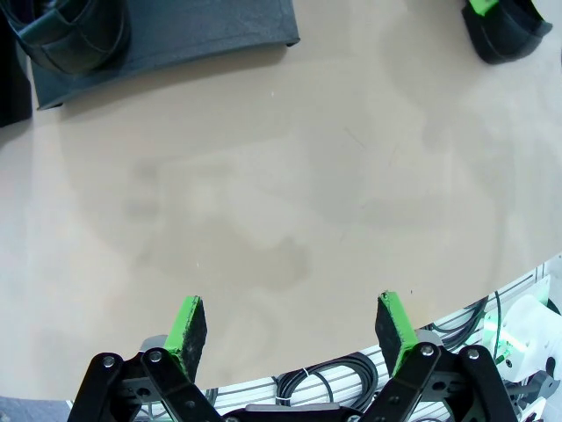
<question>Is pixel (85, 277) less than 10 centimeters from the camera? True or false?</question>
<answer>False.</answer>
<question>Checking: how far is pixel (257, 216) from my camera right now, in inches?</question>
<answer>That's 11.3 inches.</answer>
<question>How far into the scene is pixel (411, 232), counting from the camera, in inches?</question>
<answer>Around 12.3 inches.</answer>
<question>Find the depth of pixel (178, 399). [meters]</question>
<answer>The camera is 0.072 meters from pixel (178, 399).</answer>
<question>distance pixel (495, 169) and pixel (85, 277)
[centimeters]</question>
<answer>The distance is about 47.1 centimeters.</answer>
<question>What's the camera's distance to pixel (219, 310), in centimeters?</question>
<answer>The camera is 29.2 centimeters from pixel (219, 310).</answer>
